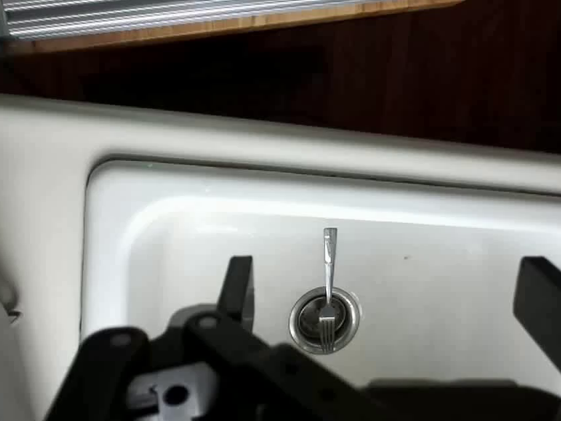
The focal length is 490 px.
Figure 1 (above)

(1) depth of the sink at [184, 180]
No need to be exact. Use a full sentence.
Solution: The sink at [184, 180] appears at a camera distance of 501 millimeters.
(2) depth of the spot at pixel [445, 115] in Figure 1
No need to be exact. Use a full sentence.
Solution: The range from the camera to the spot at pixel [445, 115] in Figure 1 is 1501 millimeters.
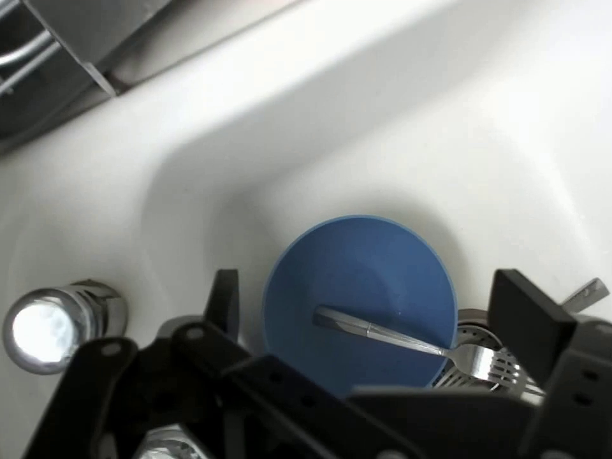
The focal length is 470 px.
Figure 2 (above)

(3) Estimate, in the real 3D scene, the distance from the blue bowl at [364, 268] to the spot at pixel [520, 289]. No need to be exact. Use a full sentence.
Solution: The direct distance between the blue bowl at [364, 268] and the spot at pixel [520, 289] works out to 324 millimeters.
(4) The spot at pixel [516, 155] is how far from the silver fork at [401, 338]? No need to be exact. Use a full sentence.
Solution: A string stretched from the silver fork at [401, 338] to the spot at pixel [516, 155] would measure 215 millimeters.
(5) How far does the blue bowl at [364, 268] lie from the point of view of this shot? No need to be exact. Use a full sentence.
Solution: In this image, the depth of the blue bowl at [364, 268] is roughly 468 millimeters.
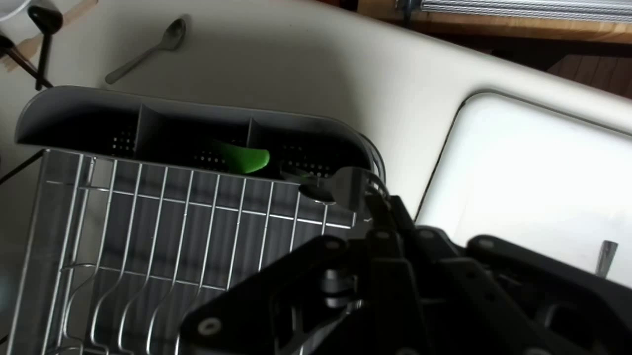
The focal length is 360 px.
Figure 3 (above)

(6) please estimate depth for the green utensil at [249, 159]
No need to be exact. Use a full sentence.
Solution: The green utensil at [249, 159] lies at roughly 279 millimeters from the camera.
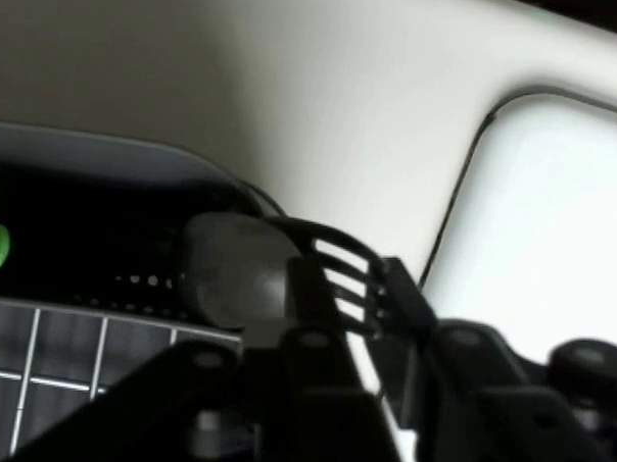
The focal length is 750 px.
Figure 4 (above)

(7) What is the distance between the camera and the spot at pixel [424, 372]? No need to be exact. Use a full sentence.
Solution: Looking through the camera, the spot at pixel [424, 372] is about 132 millimeters away.
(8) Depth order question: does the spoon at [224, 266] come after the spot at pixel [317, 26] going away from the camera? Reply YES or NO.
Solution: NO.
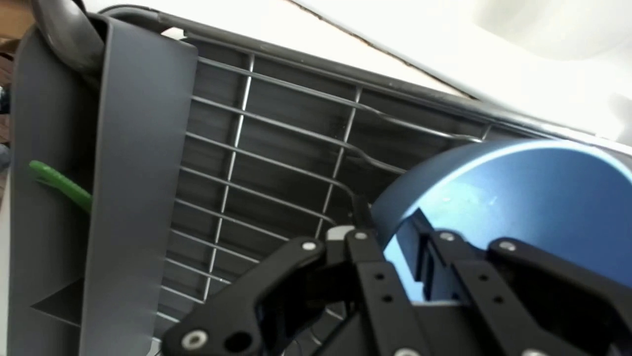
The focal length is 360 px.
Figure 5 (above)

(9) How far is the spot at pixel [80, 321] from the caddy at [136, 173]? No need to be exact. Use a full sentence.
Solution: The actual distance between the spot at pixel [80, 321] and the caddy at [136, 173] is close to 112 millimeters.
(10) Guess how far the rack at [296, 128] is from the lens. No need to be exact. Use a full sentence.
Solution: Judging by eye, the rack at [296, 128] is 282 millimeters from the camera.
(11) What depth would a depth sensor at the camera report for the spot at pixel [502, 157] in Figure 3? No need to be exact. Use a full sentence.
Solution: Judging by eye, the spot at pixel [502, 157] in Figure 3 is 399 millimeters from the camera.
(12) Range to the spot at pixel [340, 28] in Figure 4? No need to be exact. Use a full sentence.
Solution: The spot at pixel [340, 28] in Figure 4 has a depth from the camera of 393 millimeters.
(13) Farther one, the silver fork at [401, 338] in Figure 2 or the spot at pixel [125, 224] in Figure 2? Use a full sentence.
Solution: As for the silver fork at [401, 338] in Figure 2 and the spot at pixel [125, 224] in Figure 2, the farther away is the silver fork at [401, 338] in Figure 2.
